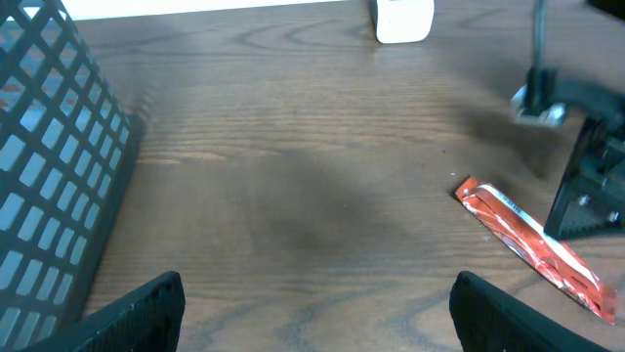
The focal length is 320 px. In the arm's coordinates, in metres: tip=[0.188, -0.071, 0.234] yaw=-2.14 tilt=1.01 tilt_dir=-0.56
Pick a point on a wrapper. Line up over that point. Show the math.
Wrapper: at (548, 254)
Where the gripper would land: (315, 345)
Offset right in the picture ≈ 0.243 m
Offset up in the picture ≈ 0.084 m
Picture right, in the arm's axes = (cos(yaw), sin(yaw)) = (cos(-2.14), sin(-2.14)) = (-0.539, -0.842)
Picture up, in the arm's axes = (-sin(yaw), cos(yaw)) = (0.842, -0.539)
Move = offset right × picture right + offset up × picture up = 0.243 × (-0.539, -0.842) + 0.084 × (0.842, -0.539) = (-0.060, -0.250) m
Goal = tip + move = (0.188, -0.071) + (-0.060, -0.250) = (0.128, -0.321) m
Length of the move = √((-0.060)² + (-0.250)²) = 0.257 m
Already lined up (within 0.02 m)? 0.257 ≥ 0.02, so no
